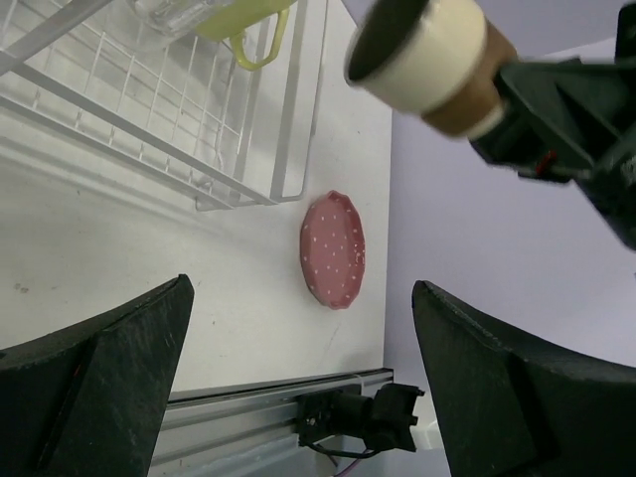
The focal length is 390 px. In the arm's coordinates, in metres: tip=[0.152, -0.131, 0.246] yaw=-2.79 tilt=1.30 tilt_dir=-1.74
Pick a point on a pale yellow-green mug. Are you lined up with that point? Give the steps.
Pale yellow-green mug: at (231, 20)
Going straight down, the gripper lands at: (5, 281)
Error right in the picture ≈ 0.112 m
Error up in the picture ≈ 0.233 m
Picture right, in the arm's axes = (cos(yaw), sin(yaw)) = (cos(-2.79), sin(-2.79)) = (-0.939, -0.344)
Picture up, in the arm's axes = (-sin(yaw), cos(yaw)) = (0.344, -0.939)
Move = error right · picture right + error up · picture up = 0.112 · (-0.939, -0.344) + 0.233 · (0.344, -0.939) = (-0.025, -0.257) m
Goal = tip + move = (0.152, -0.131) + (-0.025, -0.257) = (0.127, -0.388) m
Distance to move = √((-0.025)² + (-0.257)²) = 0.258 m
Lined up (within 0.02 m)? 0.258 ≥ 0.02, so no
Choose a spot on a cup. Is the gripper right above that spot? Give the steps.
Cup: at (429, 57)
Going straight down, the gripper lands at: (5, 281)
Error right in the picture ≈ 0.059 m
Error up in the picture ≈ 0.116 m
Picture right, in the arm's axes = (cos(yaw), sin(yaw)) = (cos(-2.79), sin(-2.79)) = (-0.939, -0.344)
Picture up, in the arm's axes = (-sin(yaw), cos(yaw)) = (0.344, -0.939)
Move = error right · picture right + error up · picture up = 0.059 · (-0.939, -0.344) + 0.116 · (0.344, -0.939) = (-0.015, -0.129) m
Goal = tip + move = (0.152, -0.131) + (-0.015, -0.129) = (0.137, -0.260) m
Distance to move = √((-0.015)² + (-0.129)²) = 0.130 m
Lined up (within 0.02 m)? 0.130 ≥ 0.02, so no
